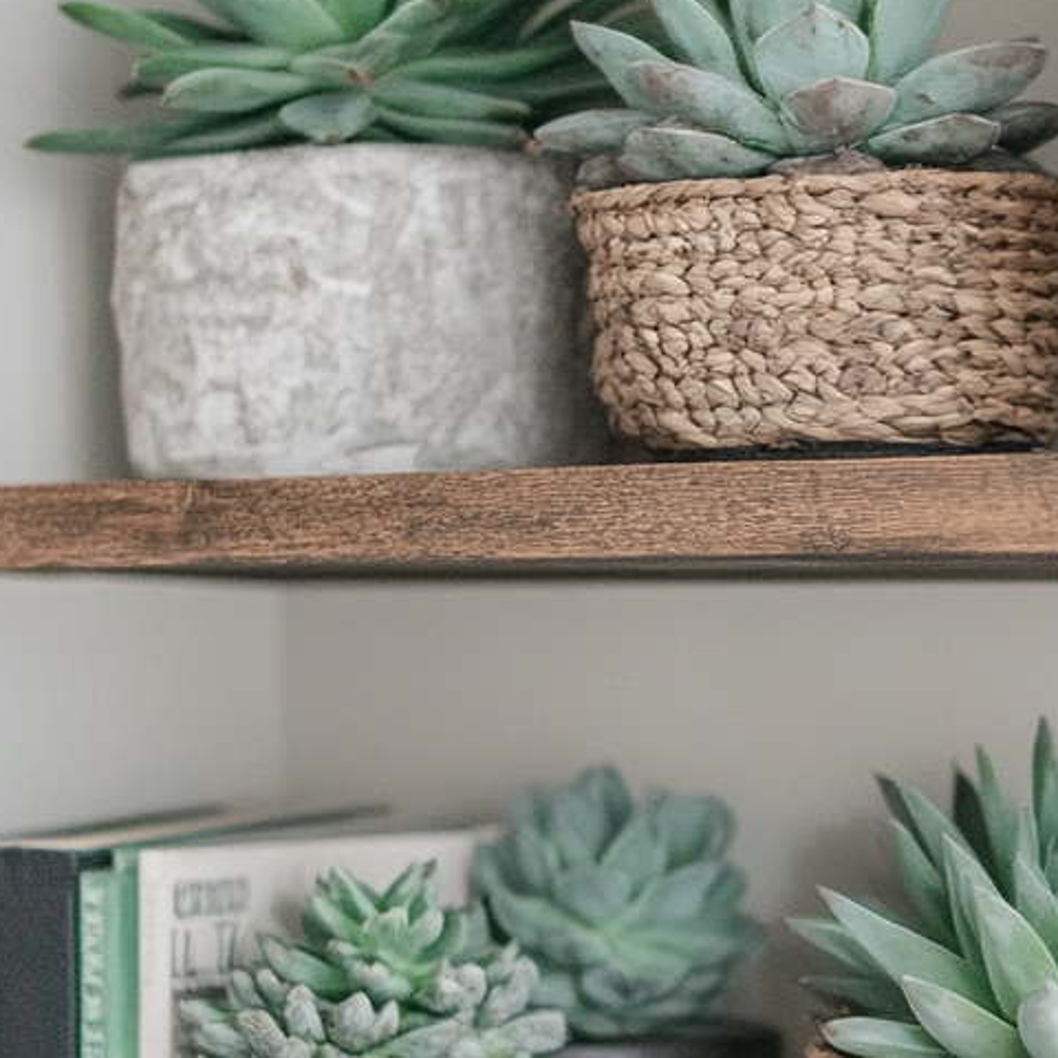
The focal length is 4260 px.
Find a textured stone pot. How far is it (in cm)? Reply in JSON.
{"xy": [351, 311], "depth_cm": 150.1}
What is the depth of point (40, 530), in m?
1.489
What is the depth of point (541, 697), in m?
1.727
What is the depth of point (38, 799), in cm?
165.1
